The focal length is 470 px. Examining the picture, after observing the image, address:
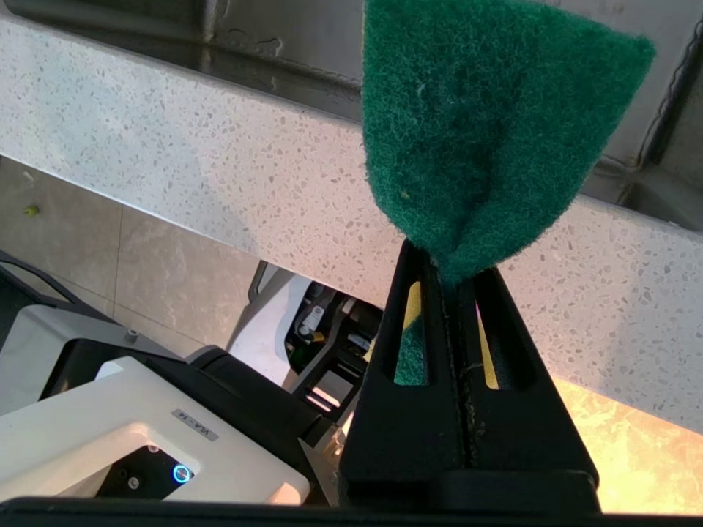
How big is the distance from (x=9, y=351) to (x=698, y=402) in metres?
0.516

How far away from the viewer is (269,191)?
1.022ft

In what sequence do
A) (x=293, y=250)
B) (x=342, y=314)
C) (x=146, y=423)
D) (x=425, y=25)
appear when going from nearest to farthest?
(x=425, y=25), (x=293, y=250), (x=146, y=423), (x=342, y=314)

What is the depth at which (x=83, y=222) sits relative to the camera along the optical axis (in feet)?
5.545

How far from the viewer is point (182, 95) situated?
12.50 inches

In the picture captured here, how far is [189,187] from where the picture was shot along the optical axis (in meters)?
0.335

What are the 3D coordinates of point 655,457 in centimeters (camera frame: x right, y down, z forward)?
(77.8, 50.0, 112.9)

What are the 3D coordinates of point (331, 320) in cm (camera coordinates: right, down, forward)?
(-4.5, 13.1, 110.6)

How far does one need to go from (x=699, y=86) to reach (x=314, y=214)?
1.033 ft

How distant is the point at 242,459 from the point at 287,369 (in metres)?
0.781

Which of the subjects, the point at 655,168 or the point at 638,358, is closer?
the point at 638,358

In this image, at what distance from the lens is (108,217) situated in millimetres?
1643

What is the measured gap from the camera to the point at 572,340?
260 millimetres

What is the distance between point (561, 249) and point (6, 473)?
1.078ft

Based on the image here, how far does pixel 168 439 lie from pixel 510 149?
347 millimetres

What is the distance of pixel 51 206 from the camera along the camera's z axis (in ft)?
5.665

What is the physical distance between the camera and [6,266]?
18.37 inches

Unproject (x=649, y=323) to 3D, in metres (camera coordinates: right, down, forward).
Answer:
(0.162, 0.033, 0.242)

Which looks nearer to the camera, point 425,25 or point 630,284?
point 425,25

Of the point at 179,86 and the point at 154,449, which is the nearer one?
the point at 179,86

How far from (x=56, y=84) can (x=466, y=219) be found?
1.189ft

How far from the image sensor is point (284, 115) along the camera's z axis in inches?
11.55

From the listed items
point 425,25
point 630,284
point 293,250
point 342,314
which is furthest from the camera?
point 342,314
